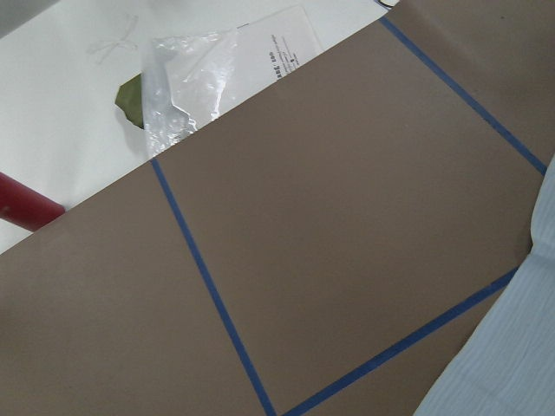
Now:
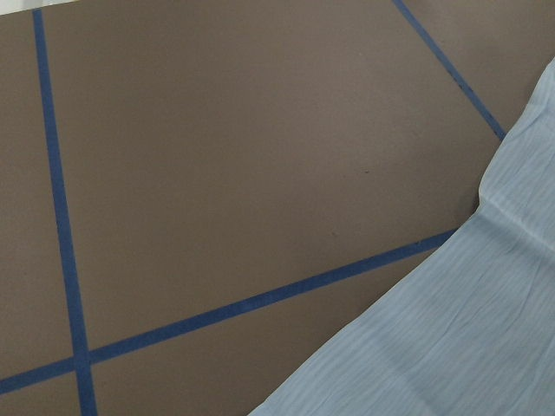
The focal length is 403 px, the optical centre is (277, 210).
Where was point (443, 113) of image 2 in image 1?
[488, 163]
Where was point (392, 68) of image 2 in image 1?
[435, 131]
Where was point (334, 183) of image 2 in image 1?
[412, 250]
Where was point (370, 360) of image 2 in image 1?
[471, 387]
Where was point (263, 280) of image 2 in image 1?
[379, 341]
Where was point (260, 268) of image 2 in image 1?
[374, 332]
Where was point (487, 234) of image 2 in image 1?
[545, 267]
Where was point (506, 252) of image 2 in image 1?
out of view
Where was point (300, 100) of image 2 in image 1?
[367, 183]
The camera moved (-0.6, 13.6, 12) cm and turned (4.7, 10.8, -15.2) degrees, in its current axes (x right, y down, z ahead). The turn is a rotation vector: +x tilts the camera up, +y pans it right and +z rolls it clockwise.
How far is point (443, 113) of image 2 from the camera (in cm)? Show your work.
Match in image 1: (488, 163)
Lens distortion: small
Without the rotation = (488, 163) rotated by (-4.7, -10.8, 15.2) degrees = (400, 241)
Parallax in y = 241 − 113 = 128 px
Pixels from centre = 241 − 210 = 31 px
Depth = (focal length × move down − pixels from centre × move ahead) / parallax = (403 × 13.6 − 31 × 12) / 128 = (5480.8 − 372) / 128 = 5108.8 / 128 = 39.9 cm
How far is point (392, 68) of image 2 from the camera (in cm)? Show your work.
Match in image 1: (435, 131)
Lens distortion: small
Without the rotation = (435, 131) rotated by (-4.7, -10.8, 15.2) degrees = (362, 200)
Parallax in y = 200 − 68 = 132 px
Pixels from centre = 200 − 210 = -10 px
Depth = (focal length × move down − pixels from centre × move ahead) / parallax = (403 × 13.6 − (-10) × 12) / 132 = (5480.8 − (-120)) / 132 = 5600.8 / 132 = 42.4 cm
